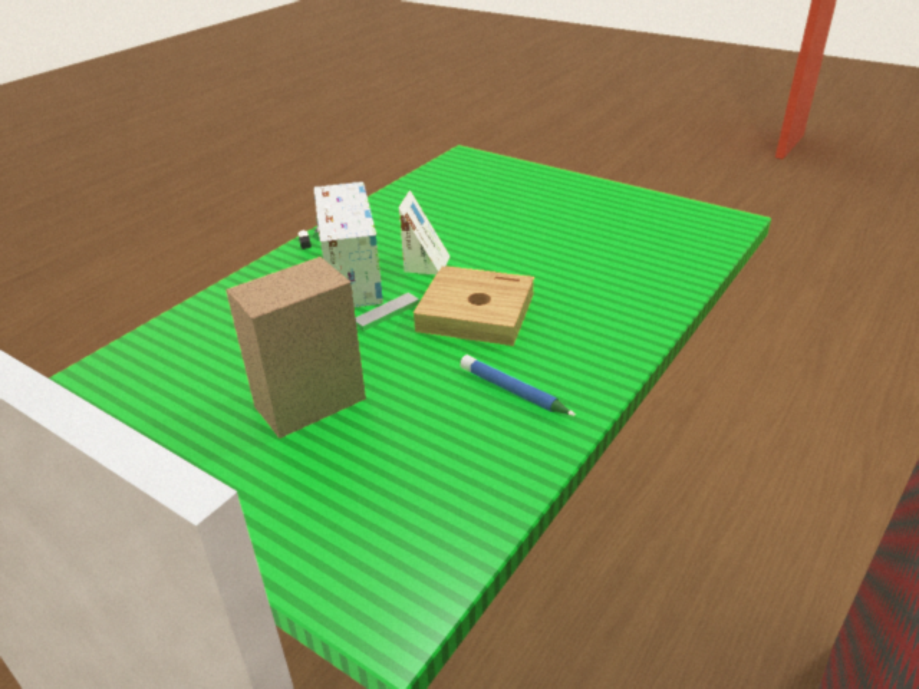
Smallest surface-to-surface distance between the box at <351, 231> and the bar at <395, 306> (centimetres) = 1.1
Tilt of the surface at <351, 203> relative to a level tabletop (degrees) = 0
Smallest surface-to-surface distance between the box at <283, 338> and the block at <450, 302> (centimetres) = 10.8
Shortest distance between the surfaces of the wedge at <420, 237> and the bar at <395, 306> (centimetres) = 6.1
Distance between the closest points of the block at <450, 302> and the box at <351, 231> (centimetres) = 5.7
